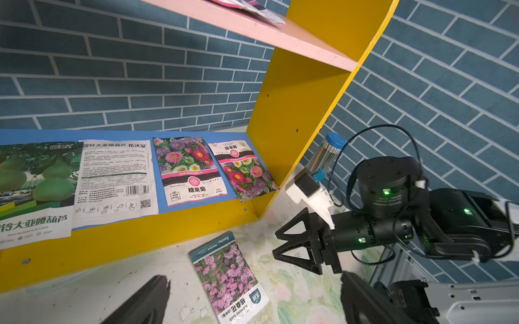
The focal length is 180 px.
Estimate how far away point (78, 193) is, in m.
0.270
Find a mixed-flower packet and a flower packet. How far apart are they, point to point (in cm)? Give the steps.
Mixed-flower packet: at (190, 174), depth ≈ 36.5 cm
Flower packet: at (238, 298), depth ≈ 38.2 cm
Offset in the image plane ≈ 26.2 cm
Depth offset = 38.2 - 36.5 = 1.7 cm
Total distance = sqrt(offset in the image plane^2 + depth offset^2) = sqrt(26.2^2 + 1.7^2) = 26.3 cm
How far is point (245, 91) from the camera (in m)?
0.757
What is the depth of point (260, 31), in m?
0.176
